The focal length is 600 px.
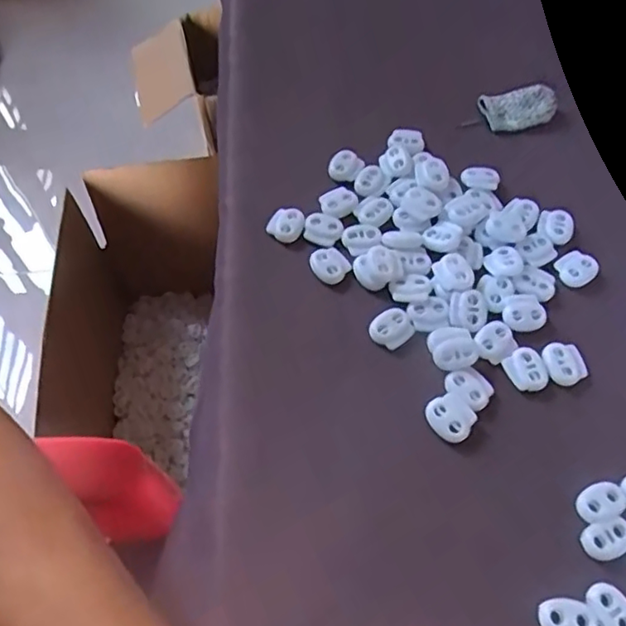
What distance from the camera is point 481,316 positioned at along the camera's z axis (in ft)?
1.011

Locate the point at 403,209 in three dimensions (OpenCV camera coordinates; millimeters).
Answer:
(52, -60, 346)

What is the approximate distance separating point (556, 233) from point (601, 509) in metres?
0.152

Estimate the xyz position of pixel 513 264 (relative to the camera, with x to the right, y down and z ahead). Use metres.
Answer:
(0.109, -0.026, 0.324)

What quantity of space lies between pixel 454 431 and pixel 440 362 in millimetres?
35

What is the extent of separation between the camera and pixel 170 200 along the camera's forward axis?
2.399 ft

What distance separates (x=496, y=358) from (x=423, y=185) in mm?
114

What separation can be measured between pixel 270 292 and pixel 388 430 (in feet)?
0.324

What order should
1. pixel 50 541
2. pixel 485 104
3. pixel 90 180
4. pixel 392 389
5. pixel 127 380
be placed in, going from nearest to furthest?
1. pixel 50 541
2. pixel 392 389
3. pixel 485 104
4. pixel 90 180
5. pixel 127 380

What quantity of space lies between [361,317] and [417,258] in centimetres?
4.8

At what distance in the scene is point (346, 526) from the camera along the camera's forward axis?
0.264 meters

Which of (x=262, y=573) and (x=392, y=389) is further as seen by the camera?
(x=392, y=389)

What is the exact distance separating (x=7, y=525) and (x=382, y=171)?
0.267 meters

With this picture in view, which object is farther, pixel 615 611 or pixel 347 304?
pixel 347 304

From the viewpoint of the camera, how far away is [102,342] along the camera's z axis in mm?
745

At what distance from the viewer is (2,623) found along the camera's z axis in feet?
0.643

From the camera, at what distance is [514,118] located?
386mm

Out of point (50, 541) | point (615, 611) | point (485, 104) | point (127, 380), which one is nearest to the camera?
point (50, 541)

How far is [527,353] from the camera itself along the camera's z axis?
298 mm

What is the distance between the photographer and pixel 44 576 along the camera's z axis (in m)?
0.206

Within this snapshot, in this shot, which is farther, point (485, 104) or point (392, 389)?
point (485, 104)

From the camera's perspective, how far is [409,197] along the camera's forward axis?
0.346m

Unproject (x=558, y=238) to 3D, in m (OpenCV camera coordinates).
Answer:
(0.138, -0.042, 0.336)
